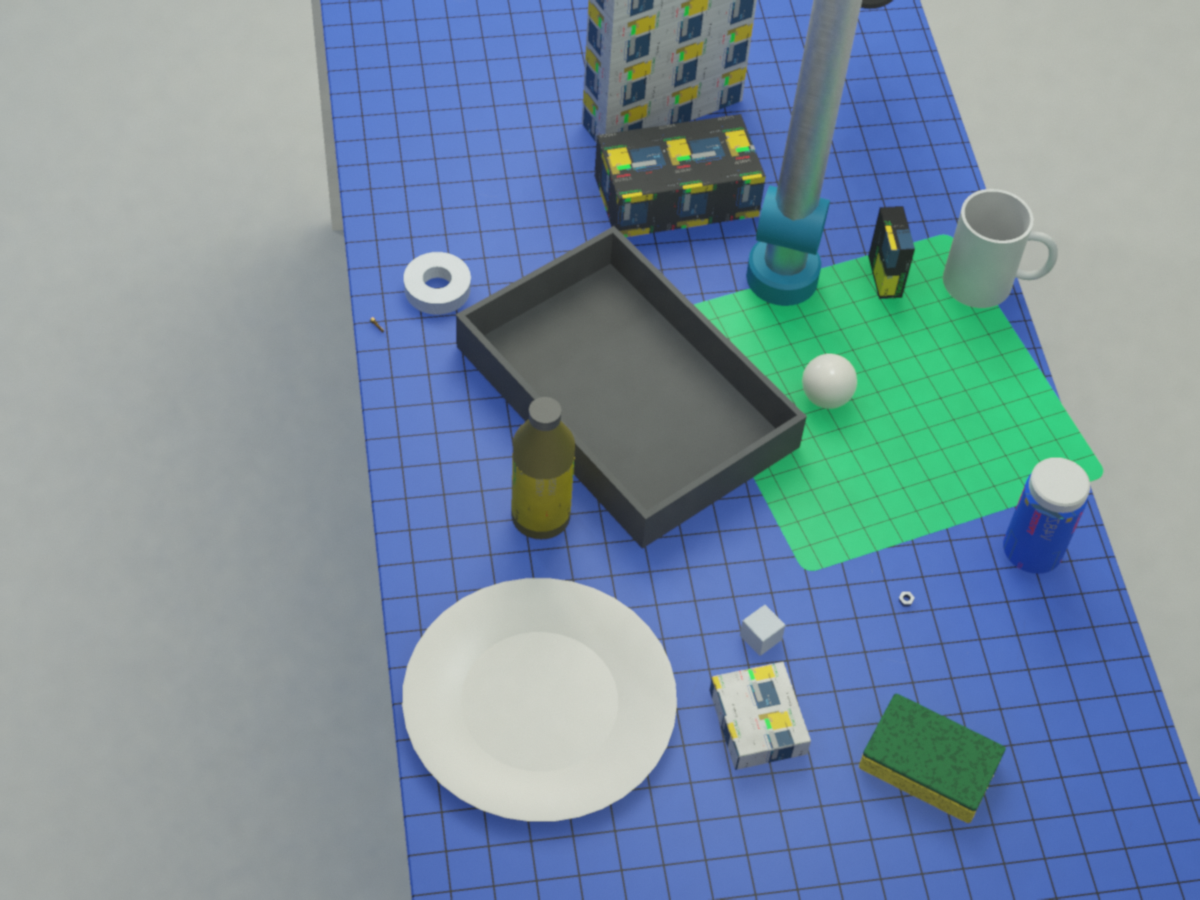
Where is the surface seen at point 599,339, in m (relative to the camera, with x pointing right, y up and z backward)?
(-0.001, 0.118, -2.130)

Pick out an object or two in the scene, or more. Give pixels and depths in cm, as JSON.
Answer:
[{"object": "ball", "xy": [829, 381], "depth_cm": 205.2}, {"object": "block", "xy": [762, 630], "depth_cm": 190.2}]

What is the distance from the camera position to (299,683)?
2.752 m

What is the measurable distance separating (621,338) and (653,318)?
45mm

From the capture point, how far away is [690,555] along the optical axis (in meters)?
1.982

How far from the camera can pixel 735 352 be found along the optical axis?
2063 millimetres

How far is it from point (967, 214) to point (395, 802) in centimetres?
110.4

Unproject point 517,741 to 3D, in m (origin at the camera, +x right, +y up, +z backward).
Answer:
(-0.076, -0.270, -1.851)

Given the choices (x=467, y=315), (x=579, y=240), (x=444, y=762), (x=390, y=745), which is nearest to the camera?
(x=444, y=762)

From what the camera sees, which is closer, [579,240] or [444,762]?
[444,762]

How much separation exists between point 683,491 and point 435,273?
406 mm

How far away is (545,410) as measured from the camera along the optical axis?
1.857 meters

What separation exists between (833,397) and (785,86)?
49.0cm

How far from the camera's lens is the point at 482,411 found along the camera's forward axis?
6.800 ft

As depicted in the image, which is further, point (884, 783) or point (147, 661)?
point (147, 661)

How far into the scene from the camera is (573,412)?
207.3 centimetres

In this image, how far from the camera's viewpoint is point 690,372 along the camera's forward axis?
6.924ft

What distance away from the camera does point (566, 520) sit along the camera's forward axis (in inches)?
78.04
